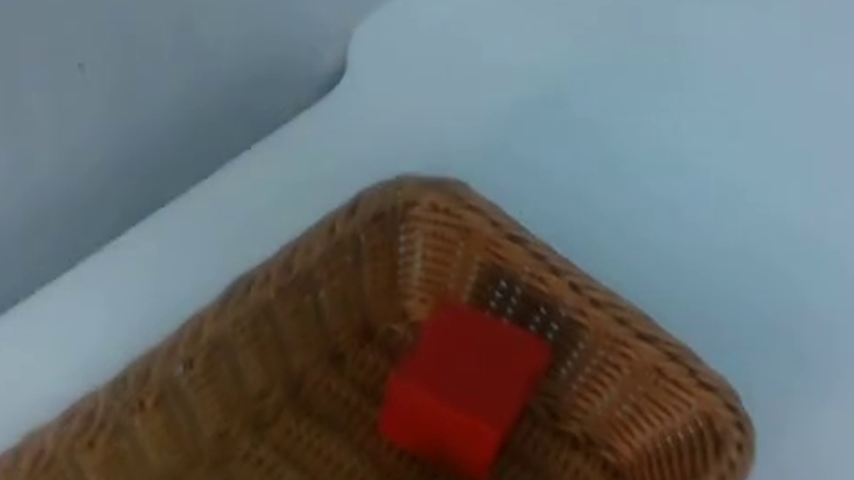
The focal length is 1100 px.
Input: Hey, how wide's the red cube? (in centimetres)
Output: I'd estimate 4.7 centimeters.
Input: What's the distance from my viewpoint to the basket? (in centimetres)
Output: Looks like 45.8 centimeters.
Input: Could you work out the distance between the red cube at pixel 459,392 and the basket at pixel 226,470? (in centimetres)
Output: Estimated: 10.4 centimeters.
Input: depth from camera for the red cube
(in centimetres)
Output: About 42.4 centimeters from the camera.
